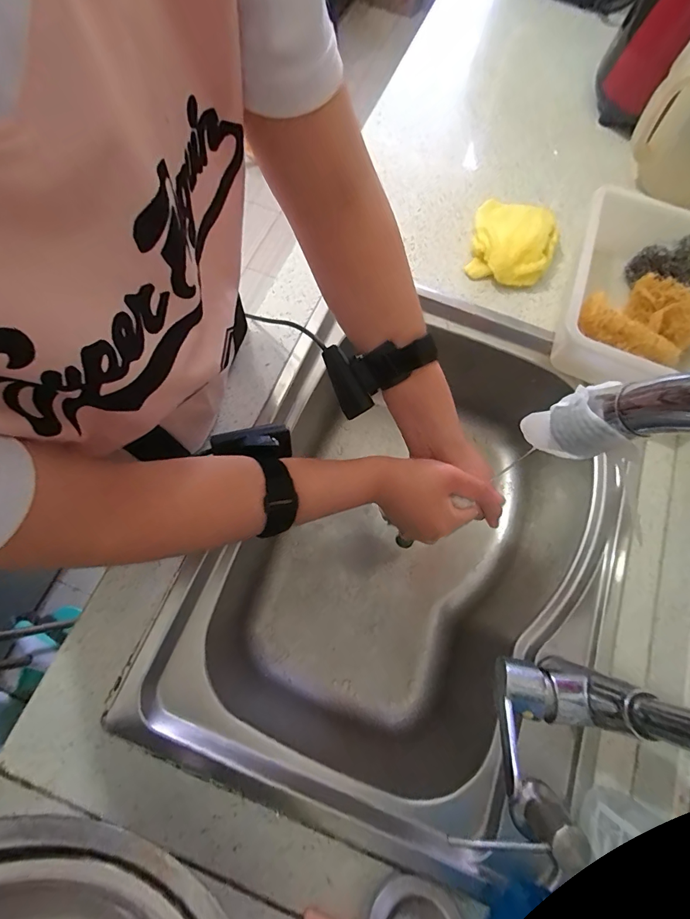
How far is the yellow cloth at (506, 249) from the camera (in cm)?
53.1
